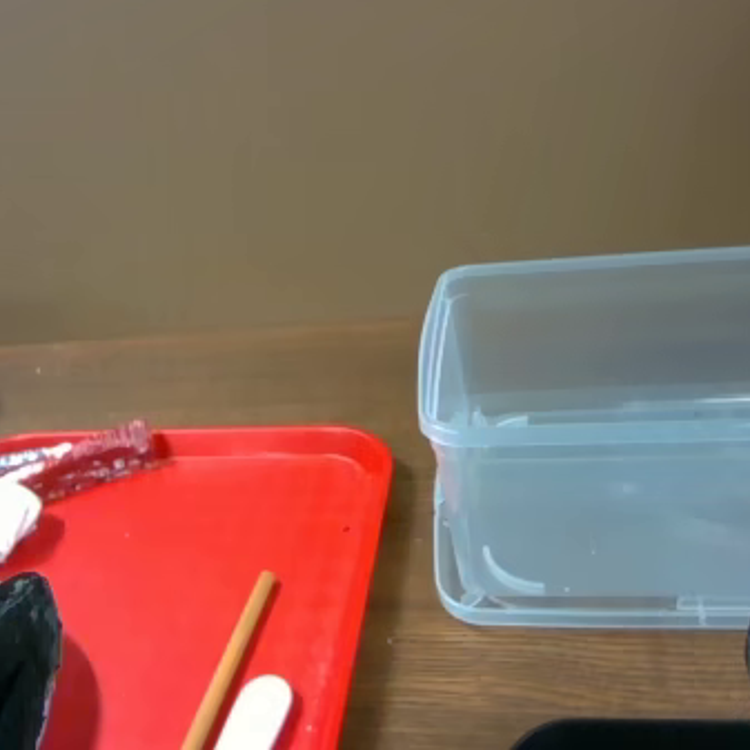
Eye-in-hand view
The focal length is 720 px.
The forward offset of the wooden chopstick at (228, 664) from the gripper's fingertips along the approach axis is 15.2cm.
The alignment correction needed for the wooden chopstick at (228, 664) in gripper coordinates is 7.6cm to the left and 18.1cm down.
